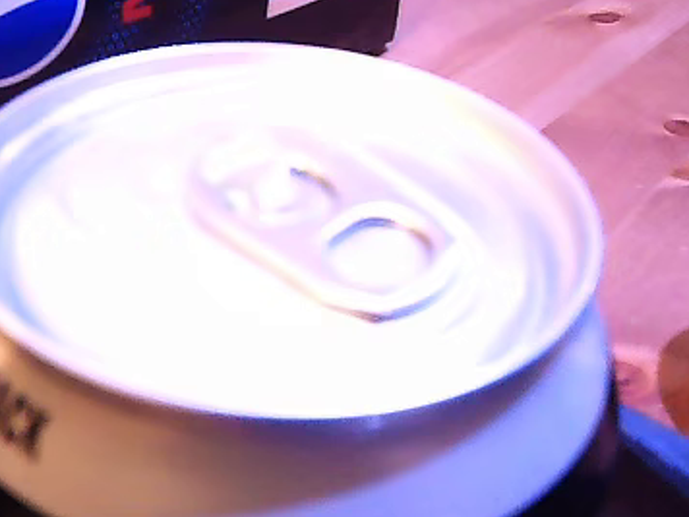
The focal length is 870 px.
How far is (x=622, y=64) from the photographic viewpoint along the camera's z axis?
381mm

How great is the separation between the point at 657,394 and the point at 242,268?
164 mm

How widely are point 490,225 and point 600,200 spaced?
206mm

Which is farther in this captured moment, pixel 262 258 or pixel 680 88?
pixel 680 88

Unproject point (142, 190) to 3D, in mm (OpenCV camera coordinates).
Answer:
(-23, -8, 96)

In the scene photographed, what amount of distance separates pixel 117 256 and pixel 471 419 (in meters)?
0.038

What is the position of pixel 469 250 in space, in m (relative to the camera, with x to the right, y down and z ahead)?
(0.013, -0.001, 0.096)

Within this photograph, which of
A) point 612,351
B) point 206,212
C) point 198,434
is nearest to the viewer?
point 198,434

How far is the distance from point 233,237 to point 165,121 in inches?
0.96

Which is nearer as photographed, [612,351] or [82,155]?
[82,155]

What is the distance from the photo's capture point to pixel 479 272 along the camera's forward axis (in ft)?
0.308

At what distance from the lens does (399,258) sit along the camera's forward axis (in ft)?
0.306

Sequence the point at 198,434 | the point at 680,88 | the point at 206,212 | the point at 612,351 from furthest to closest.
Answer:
the point at 680,88 > the point at 612,351 > the point at 206,212 > the point at 198,434

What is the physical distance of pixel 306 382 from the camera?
0.077 meters

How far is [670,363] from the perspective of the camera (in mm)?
234

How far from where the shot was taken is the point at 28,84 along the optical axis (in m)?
0.230

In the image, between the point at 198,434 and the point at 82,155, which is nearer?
the point at 198,434

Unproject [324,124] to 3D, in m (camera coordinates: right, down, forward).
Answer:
(-0.003, -0.017, 0.111)

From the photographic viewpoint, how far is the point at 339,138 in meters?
0.109

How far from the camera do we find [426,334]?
8.5 centimetres

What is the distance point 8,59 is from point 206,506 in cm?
18.4

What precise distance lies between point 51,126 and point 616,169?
246 mm

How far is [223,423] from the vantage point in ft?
0.238
